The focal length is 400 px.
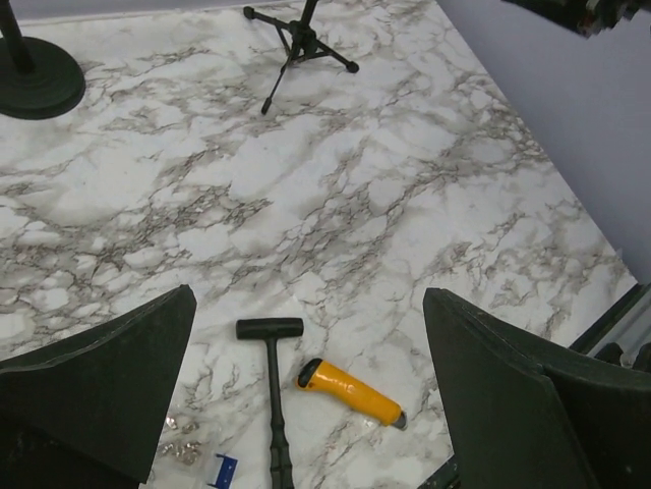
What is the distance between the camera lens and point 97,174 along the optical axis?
1.472 ft

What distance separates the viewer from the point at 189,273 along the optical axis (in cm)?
44.3

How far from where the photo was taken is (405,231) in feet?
1.870

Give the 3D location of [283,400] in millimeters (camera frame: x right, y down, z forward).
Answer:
(-48, 163, 427)

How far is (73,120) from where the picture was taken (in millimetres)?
462

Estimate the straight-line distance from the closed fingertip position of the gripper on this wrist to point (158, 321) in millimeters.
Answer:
54

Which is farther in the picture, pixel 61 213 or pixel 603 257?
pixel 603 257

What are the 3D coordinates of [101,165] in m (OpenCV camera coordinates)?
(-0.261, -0.096, 0.454)

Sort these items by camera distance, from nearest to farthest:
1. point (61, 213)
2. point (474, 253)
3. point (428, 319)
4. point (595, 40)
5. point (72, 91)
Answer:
point (428, 319)
point (61, 213)
point (72, 91)
point (474, 253)
point (595, 40)

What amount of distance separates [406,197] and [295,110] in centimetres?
20.7

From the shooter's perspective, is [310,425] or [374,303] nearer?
[310,425]

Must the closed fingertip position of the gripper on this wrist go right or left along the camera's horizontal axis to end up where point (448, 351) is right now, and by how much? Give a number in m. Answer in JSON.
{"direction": "right", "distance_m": 0.043}

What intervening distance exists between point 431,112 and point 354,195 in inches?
9.72

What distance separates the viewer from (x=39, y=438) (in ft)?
0.231

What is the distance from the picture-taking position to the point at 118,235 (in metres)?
0.432

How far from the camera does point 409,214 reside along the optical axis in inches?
23.01

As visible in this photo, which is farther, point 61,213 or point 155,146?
point 155,146

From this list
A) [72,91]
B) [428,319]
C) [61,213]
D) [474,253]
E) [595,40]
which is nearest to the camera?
[428,319]

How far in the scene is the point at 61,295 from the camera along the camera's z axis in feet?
1.285

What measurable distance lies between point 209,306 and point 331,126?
1.055 ft

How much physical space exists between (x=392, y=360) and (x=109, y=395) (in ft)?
1.408

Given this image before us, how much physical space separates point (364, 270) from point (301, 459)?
0.767 feet

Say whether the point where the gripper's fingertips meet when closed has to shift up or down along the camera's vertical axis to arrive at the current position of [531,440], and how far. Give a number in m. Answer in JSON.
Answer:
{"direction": "down", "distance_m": 0.017}

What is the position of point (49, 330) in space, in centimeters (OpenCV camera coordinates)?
(-26.7, 7.8, 37.7)

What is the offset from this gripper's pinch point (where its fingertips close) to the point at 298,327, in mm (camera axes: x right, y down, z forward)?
(-26, 67, 292)

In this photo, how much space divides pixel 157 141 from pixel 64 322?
234 mm

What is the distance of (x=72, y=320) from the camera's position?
15.25 inches
